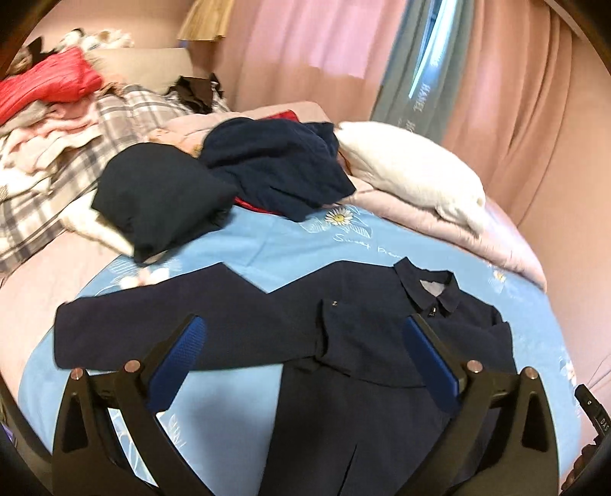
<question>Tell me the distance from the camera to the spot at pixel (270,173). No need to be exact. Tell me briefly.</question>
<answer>52 centimeters, roughly.</answer>
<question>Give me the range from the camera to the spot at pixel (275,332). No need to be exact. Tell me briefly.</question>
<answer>It's about 29 centimeters away.</answer>
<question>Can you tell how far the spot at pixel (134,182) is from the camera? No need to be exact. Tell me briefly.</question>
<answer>The depth is 33 centimeters.</answer>
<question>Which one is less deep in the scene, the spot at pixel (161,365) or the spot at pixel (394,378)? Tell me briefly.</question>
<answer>The nearer one is the spot at pixel (161,365).</answer>
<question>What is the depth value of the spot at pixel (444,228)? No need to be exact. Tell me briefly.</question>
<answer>I'd say 64 centimeters.</answer>
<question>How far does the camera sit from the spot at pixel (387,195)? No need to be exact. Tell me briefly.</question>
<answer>That's 65 centimeters.</answer>
